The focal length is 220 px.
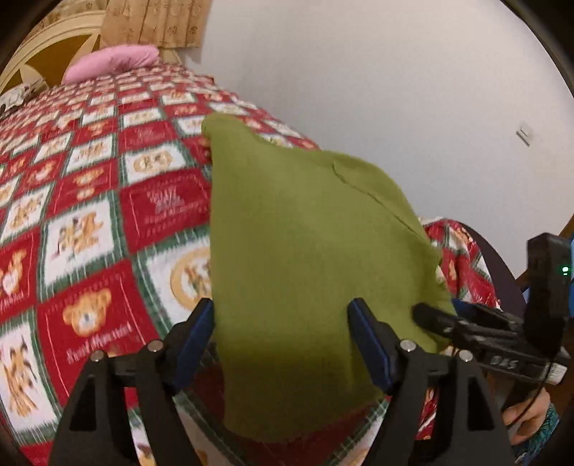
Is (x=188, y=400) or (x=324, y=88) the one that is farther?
(x=324, y=88)

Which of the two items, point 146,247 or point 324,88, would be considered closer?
point 146,247

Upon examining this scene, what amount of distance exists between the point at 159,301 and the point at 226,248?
63mm

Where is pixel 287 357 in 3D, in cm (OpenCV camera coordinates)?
(0.4, 5.8, 10.5)

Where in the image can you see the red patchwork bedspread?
[90,215]

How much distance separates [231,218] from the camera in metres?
0.147

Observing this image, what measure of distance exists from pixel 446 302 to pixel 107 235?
30.7cm

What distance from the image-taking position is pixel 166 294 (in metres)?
0.139

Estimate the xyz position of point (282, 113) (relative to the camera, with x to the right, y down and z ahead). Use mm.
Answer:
(13, -1002, 1448)

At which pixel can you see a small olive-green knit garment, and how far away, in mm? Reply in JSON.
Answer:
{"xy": [305, 258], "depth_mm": 133}

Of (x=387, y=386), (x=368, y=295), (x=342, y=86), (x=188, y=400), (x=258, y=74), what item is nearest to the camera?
(x=387, y=386)

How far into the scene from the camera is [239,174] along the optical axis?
16.4 centimetres

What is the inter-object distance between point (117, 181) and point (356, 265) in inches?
10.09

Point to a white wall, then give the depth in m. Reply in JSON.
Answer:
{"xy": [395, 90], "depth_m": 0.793}

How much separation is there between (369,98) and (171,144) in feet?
3.687

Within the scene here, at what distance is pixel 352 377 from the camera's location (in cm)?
10.3

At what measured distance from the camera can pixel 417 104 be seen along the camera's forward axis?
0.747 meters

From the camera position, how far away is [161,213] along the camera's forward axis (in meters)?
0.183

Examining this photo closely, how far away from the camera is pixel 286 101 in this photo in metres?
1.369

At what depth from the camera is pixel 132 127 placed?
28.1cm

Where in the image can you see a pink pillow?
[115,61]
